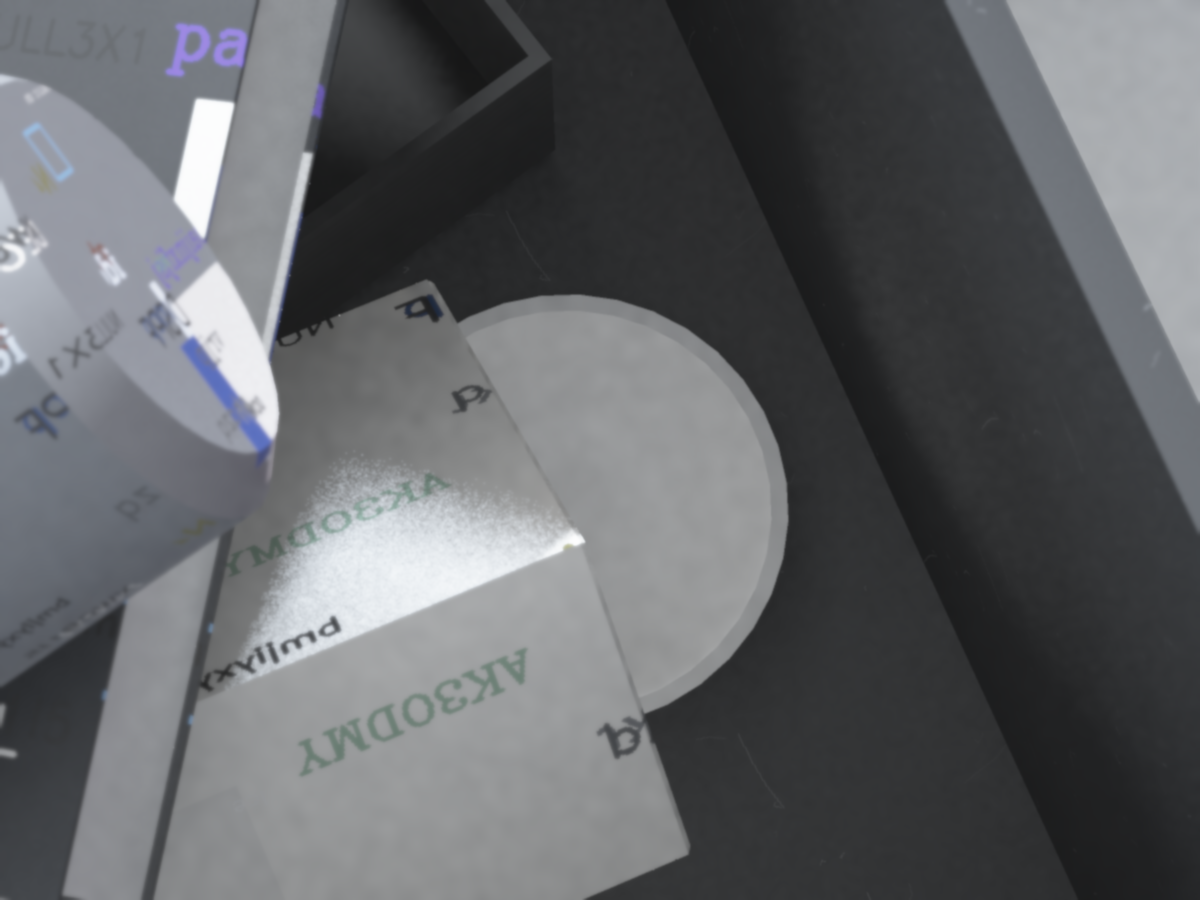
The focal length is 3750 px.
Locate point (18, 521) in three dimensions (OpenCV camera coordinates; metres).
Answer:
(-0.071, 0.009, 0.456)

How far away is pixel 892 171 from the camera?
1.897 feet

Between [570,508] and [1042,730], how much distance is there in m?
0.103

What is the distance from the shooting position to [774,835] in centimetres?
69.0

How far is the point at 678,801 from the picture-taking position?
27.22 inches

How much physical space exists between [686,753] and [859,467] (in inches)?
2.49

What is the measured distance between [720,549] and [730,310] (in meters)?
0.049

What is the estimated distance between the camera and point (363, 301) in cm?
71.3

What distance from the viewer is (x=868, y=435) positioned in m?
0.703

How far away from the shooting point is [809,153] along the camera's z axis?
2.105ft

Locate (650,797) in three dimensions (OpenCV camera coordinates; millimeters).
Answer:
(8, 55, 591)

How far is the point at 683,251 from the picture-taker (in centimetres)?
71.5

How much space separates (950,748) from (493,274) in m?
0.125

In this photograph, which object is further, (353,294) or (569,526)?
(353,294)

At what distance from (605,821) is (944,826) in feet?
0.387

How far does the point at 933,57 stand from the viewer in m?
0.518

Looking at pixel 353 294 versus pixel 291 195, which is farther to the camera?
pixel 353 294

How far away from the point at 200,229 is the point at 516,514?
79 mm

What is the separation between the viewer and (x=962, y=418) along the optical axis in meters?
0.605

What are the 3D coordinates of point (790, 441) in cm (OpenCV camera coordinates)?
(3.6, -0.2, 70.6)
